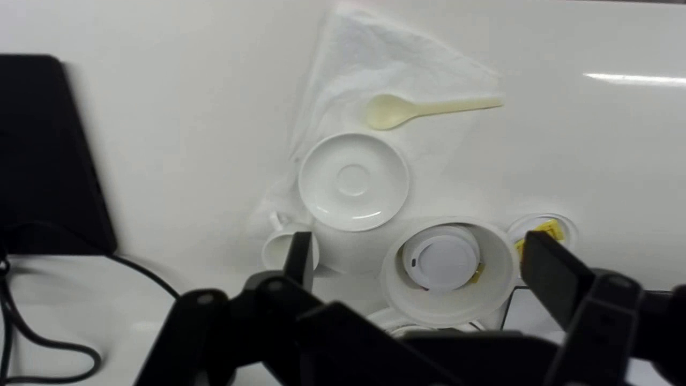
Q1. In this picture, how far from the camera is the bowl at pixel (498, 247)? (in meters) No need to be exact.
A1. 0.44 meters from the camera.

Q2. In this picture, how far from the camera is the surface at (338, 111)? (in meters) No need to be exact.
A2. 0.40 meters from the camera.

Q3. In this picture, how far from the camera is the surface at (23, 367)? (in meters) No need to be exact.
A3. 0.59 meters from the camera.

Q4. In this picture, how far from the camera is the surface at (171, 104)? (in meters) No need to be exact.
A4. 0.40 meters from the camera.

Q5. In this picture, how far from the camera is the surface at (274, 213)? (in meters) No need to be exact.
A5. 0.45 meters from the camera.

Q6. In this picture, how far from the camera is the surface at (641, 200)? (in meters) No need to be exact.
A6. 0.45 meters from the camera.

